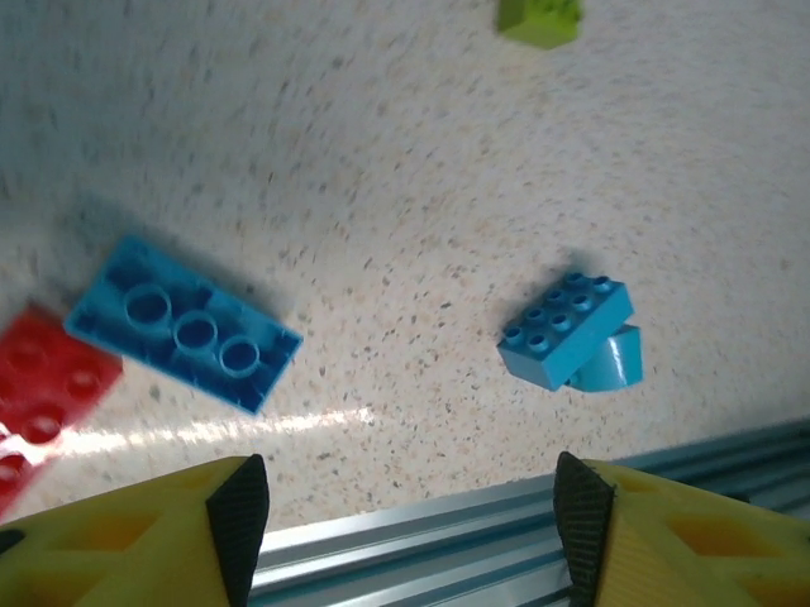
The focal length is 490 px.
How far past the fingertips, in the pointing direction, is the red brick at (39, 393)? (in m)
0.042 metres.

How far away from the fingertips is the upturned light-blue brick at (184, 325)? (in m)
0.097 metres.

